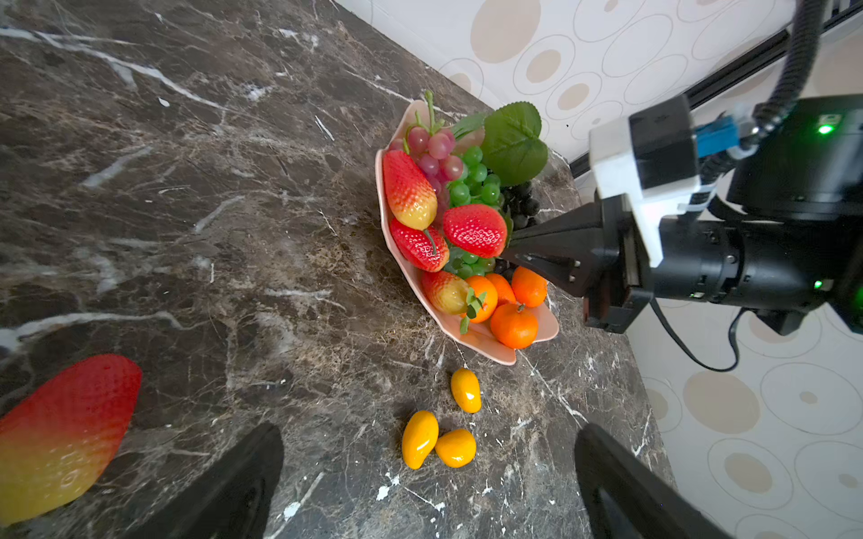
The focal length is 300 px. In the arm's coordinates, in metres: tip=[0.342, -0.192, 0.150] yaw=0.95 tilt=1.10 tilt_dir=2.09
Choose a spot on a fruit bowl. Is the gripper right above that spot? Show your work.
Fruit bowl: at (478, 339)
Where the gripper would land: (282, 440)
Gap right in the picture: about 0.130 m
Gap up in the picture: about 0.071 m
Picture right, in the arm's axes = (cos(yaw), sin(yaw)) = (cos(0.95), sin(0.95)) = (0.582, 0.813)
Picture up, in the arm's axes = (-sin(yaw), cos(yaw)) = (-0.813, 0.582)
Move = gap right * picture right + gap up * picture up = 0.130 * (0.582, 0.813) + 0.071 * (-0.813, 0.582) = (0.018, 0.147) m
Goal = tip + move = (0.342, -0.192) + (0.018, 0.147) = (0.360, -0.045) m
Length of the move = sqrt(0.018^2 + 0.147^2) = 0.148 m
Lined up (within 0.02 m)? 0.148 >= 0.02, so no
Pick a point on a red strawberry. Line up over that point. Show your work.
Red strawberry: at (474, 227)
Where the gripper would land: (282, 440)
Gap right in the picture: about 0.079 m
Gap up in the picture: about 0.132 m
Picture right, in the arm's axes = (cos(yaw), sin(yaw)) = (cos(0.95), sin(0.95)) = (0.582, 0.813)
Picture up, in the arm's axes = (-sin(yaw), cos(yaw)) = (-0.813, 0.582)
Move = gap right * picture right + gap up * picture up = 0.079 * (0.582, 0.813) + 0.132 * (-0.813, 0.582) = (-0.061, 0.141) m
Goal = tip + move = (0.342, -0.192) + (-0.061, 0.141) = (0.281, -0.051) m
Length of the move = sqrt((-0.061)^2 + 0.141^2) = 0.154 m
Lined up before the move (within 0.02 m)? 0.154 >= 0.02, so no
